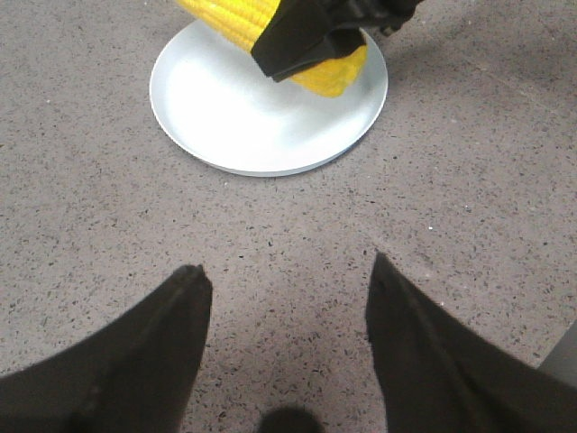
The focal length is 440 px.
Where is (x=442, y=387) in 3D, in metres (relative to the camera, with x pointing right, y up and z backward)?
(0.027, -0.033, -0.078)

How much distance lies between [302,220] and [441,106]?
0.148 m

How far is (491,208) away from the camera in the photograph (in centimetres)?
29.9

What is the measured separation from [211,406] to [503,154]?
0.257 metres

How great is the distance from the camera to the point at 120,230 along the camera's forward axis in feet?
0.988

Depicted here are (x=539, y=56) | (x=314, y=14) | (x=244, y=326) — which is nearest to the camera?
(x=314, y=14)

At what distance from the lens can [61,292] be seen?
279 millimetres

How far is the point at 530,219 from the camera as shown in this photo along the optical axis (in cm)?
29.3

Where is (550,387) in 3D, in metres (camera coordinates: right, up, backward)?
(0.040, -0.029, -0.068)

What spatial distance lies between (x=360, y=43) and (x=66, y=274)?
23.6 cm

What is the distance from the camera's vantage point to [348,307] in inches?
10.53

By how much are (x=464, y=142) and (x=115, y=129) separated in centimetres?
26.7

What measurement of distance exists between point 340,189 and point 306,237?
44mm

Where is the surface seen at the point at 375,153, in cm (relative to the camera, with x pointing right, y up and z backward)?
(6.4, 3.2, -32.6)

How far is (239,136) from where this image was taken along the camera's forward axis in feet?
1.105

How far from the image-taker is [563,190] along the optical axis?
0.996ft

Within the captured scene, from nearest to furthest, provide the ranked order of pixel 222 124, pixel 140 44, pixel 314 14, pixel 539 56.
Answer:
pixel 314 14 → pixel 222 124 → pixel 539 56 → pixel 140 44

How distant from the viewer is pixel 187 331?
4.09 inches

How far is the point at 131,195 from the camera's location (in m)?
0.316

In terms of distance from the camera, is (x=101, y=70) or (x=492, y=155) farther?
(x=101, y=70)

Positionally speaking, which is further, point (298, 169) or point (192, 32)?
point (192, 32)

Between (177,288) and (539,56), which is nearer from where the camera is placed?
(177,288)

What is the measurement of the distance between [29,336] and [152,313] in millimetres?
225
